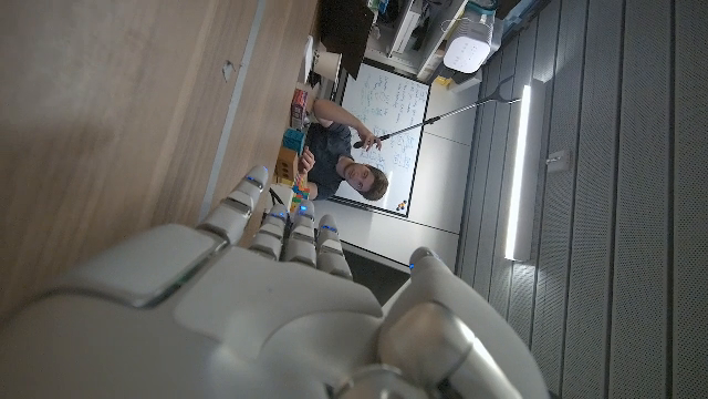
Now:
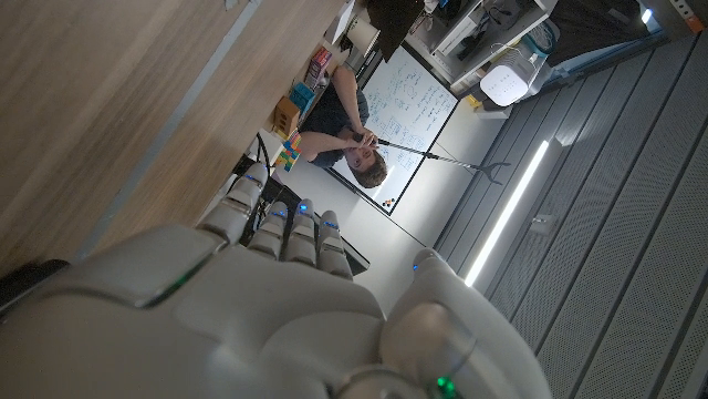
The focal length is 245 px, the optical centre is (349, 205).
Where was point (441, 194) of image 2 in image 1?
[448, 176]
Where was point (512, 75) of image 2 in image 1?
[471, 42]
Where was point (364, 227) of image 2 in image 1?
[387, 239]
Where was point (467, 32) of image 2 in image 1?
[414, 24]
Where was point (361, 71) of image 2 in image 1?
[332, 98]
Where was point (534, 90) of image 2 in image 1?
[496, 45]
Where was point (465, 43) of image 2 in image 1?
[415, 35]
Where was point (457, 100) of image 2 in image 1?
[428, 86]
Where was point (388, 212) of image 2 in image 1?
[405, 214]
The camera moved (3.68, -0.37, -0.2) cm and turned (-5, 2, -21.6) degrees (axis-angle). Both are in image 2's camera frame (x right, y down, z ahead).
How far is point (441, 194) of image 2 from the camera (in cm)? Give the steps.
In image 1: (448, 176)
Lens distortion: small
With the camera's turn undone = (448, 176) rotated by (5, -2, 21.6) degrees = (447, 192)
Parallax in x = 447 − 441 = 6 px, too small to triangulate
Estimated depth ≈ 253.7 cm
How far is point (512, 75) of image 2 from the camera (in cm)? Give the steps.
In image 1: (471, 42)
Lens distortion: small, but non-square pixels can throw off triangulation
Estimated depth ≈ 179.0 cm
